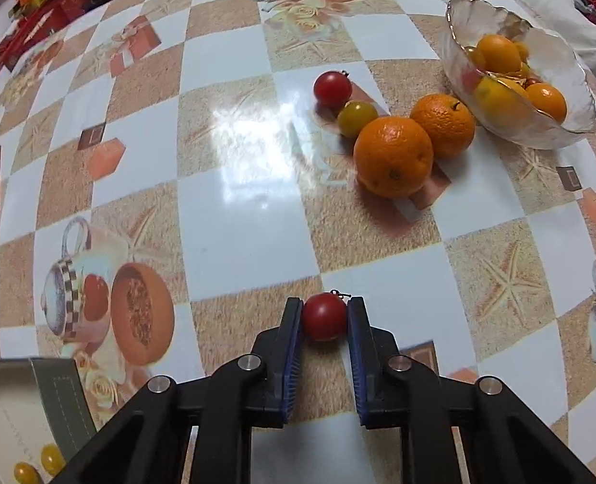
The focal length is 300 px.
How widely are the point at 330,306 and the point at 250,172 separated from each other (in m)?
0.08

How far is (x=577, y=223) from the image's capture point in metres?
0.13

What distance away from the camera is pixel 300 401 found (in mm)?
120

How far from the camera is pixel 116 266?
5.53 inches

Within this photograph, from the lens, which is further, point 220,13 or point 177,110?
point 220,13

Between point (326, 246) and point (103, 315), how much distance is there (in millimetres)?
126

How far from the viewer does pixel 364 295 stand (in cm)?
13.2

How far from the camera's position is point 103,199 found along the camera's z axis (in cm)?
15.2

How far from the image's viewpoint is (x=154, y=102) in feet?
0.56

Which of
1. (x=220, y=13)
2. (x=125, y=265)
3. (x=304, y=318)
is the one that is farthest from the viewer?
(x=220, y=13)

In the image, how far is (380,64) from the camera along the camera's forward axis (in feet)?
0.56

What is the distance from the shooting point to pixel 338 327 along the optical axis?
4.41 inches

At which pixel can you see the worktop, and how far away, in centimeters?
[237,209], 14.6 centimeters

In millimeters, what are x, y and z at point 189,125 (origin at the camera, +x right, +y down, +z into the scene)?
(-67, -69, 162)

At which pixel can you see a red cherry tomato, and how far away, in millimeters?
[324, 316], 111 millimeters

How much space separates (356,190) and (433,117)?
0.06 m

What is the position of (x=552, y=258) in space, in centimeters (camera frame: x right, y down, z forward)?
(15.2, 1.2, 13.0)

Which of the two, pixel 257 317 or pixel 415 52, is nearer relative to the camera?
pixel 257 317

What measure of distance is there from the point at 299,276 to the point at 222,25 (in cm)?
21.0
